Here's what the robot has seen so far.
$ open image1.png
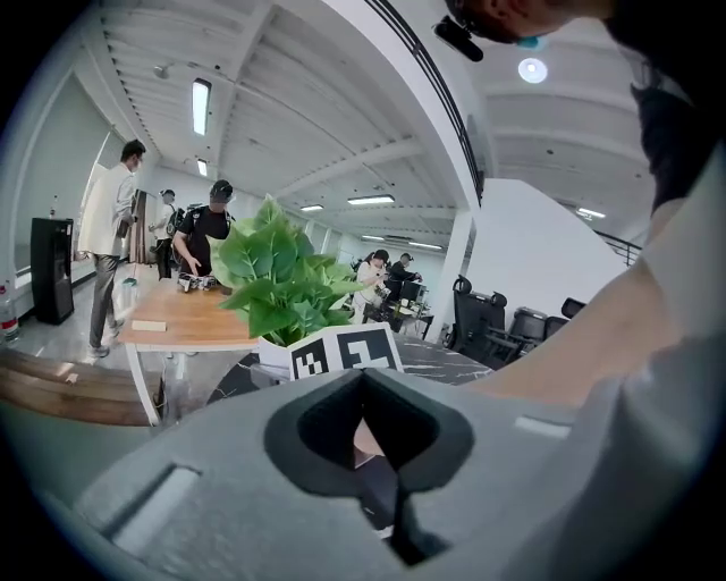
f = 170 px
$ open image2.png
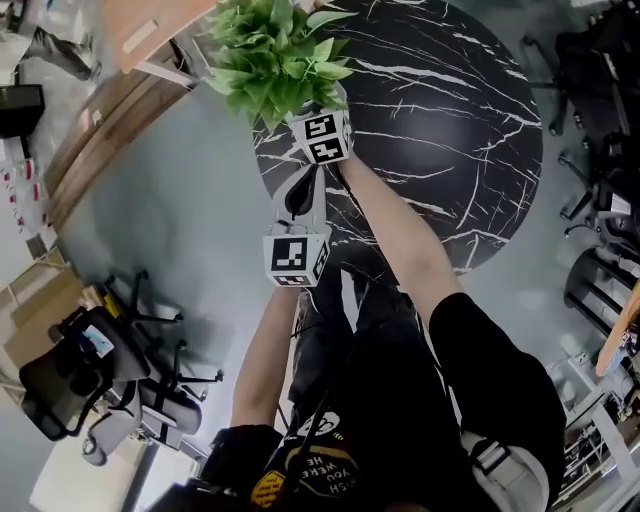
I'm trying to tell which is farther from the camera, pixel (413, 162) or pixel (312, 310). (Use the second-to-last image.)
pixel (413, 162)
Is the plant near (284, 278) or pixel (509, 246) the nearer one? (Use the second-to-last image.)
plant near (284, 278)
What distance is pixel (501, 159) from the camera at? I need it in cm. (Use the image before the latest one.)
364
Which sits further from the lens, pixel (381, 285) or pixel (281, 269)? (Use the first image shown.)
pixel (381, 285)
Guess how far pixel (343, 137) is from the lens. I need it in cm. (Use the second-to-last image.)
190
